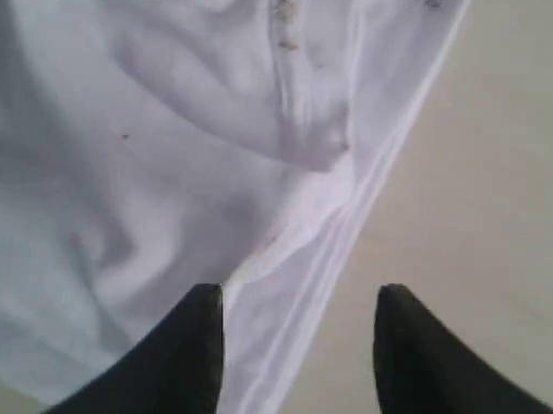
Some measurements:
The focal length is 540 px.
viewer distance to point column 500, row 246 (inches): 7.5
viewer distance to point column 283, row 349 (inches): 7.9
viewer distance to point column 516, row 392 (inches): 3.0
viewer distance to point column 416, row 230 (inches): 7.6
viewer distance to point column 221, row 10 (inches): 7.7
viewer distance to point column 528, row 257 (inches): 7.5
